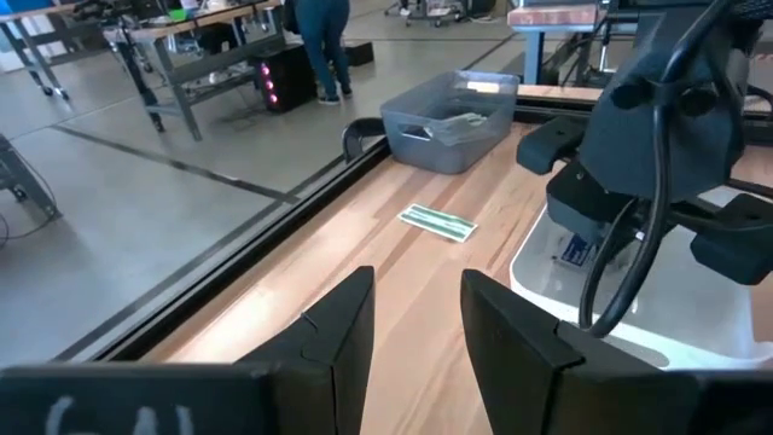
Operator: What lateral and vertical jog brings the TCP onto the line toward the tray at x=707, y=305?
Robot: Go 24.0 cm right and 11.0 cm down.
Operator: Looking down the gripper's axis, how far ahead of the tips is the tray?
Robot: Something like 16.9 cm.
